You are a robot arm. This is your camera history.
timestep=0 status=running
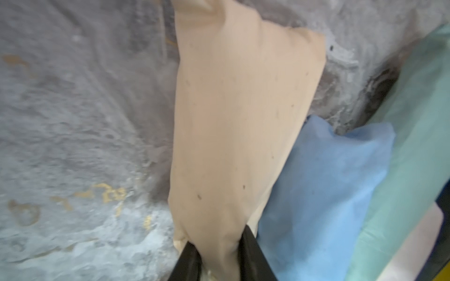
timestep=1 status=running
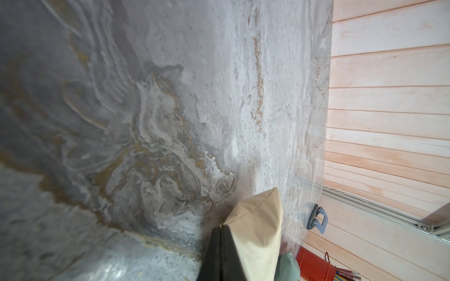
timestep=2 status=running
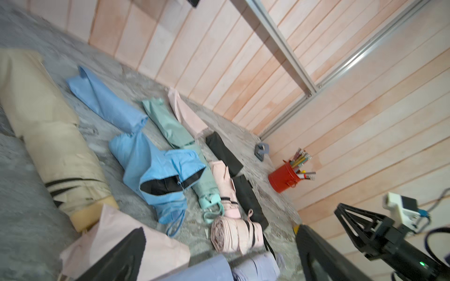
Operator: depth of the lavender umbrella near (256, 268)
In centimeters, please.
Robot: approx. 32.3 cm
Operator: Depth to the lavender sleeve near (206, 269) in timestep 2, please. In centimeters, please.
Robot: approx. 26.6 cm
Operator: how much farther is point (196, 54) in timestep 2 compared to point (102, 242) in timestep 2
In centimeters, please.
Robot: approx. 38.9 cm
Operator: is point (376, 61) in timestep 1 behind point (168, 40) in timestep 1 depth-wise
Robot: yes
